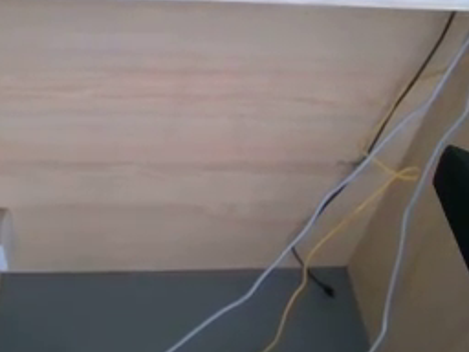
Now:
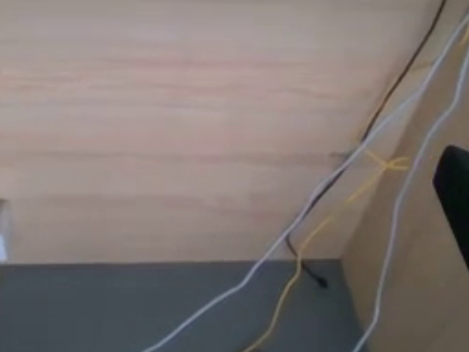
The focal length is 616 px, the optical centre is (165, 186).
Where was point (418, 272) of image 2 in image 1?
[427, 283]
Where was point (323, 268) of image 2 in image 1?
[329, 276]
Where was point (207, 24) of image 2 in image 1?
[211, 33]
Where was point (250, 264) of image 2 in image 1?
[256, 273]
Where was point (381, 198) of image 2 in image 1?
[389, 207]
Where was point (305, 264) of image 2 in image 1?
[311, 273]
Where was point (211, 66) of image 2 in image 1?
[215, 75]
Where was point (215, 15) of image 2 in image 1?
[219, 23]
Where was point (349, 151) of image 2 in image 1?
[356, 160]
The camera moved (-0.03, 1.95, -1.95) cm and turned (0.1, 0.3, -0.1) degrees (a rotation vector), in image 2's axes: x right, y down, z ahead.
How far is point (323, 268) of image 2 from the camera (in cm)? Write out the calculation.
Same point in image 1: (329, 276)
Lens distortion: small
With the camera's turn undone = (329, 276) rotated by (-0.1, -0.3, 0.1) degrees = (325, 277)
Parallax in y = 277 - 268 = 9 px, too small to triangulate
Depth by eye ~ 133.9 cm
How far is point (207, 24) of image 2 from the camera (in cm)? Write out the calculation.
Same point in image 1: (211, 33)
Lens distortion: small
With the camera's turn undone = (211, 33) rotated by (-0.1, -0.3, 0.1) degrees = (208, 34)
Parallax in y = 34 - 24 = 10 px
Pixels from centre = 34 - 186 = -152 px
Depth = (focal length * move down - pixels from centre * move ahead) / parallax = (616 * 1.95 - (-152) * (-1.95)) / 10 = (1201.2 - 296.4) / 10 = 904.8 / 10 = 90.5 cm
